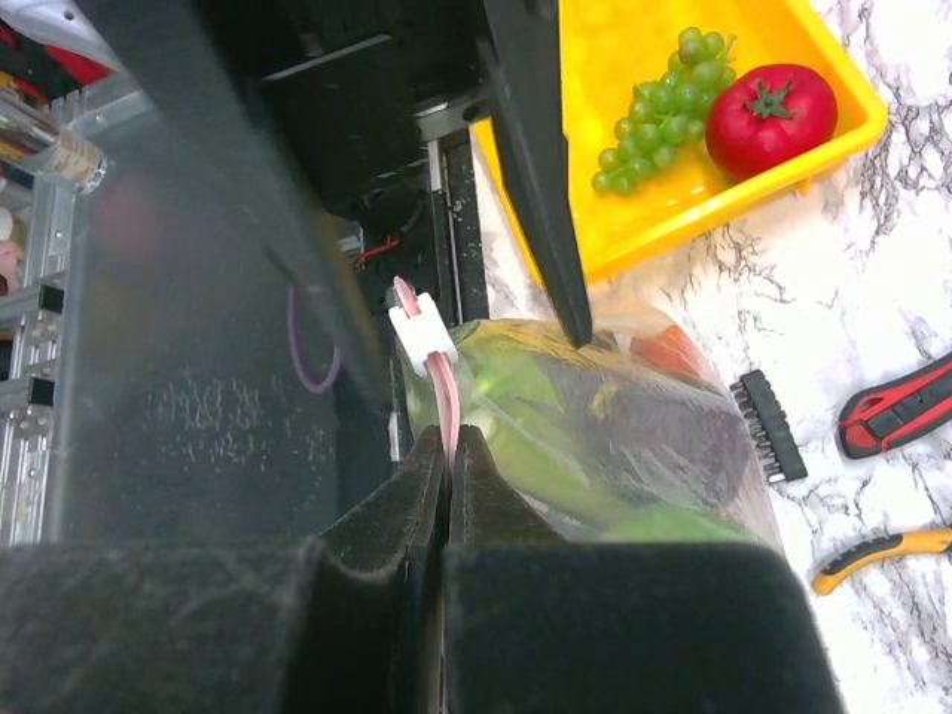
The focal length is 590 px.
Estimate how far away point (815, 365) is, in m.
0.400
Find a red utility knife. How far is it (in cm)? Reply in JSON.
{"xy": [884, 417], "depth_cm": 36.3}
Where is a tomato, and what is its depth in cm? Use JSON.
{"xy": [775, 112], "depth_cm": 38.1}
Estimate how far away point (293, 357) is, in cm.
55.8
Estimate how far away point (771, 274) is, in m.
0.424
